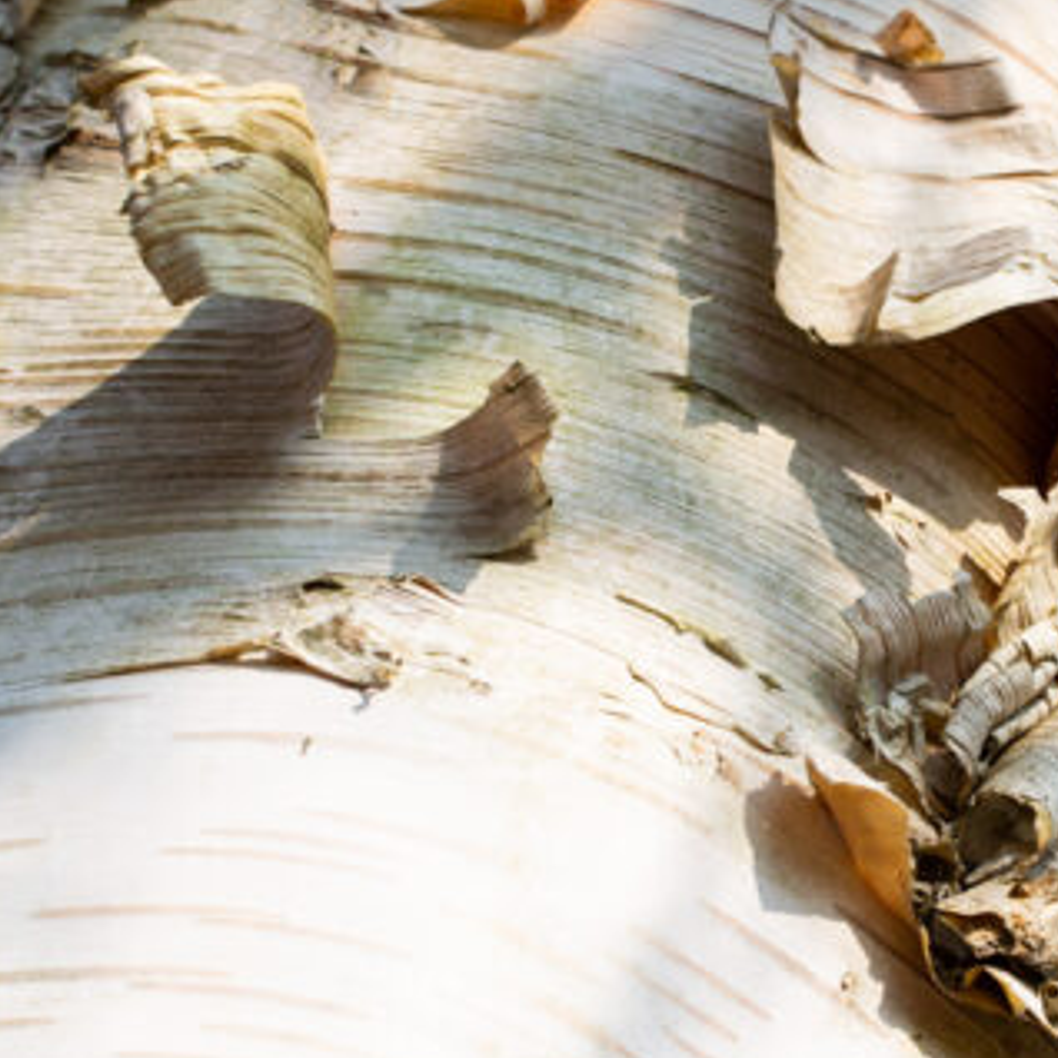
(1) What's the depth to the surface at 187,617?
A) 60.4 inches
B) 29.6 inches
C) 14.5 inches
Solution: C)
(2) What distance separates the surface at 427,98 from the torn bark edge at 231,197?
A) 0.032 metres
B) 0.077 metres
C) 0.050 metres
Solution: A)
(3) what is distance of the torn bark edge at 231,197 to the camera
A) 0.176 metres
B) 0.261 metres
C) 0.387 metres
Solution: C)
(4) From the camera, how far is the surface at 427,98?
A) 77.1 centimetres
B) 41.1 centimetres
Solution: B)
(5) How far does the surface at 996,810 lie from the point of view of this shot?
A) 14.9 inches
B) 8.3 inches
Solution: A)
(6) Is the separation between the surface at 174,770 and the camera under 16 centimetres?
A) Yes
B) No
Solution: B)
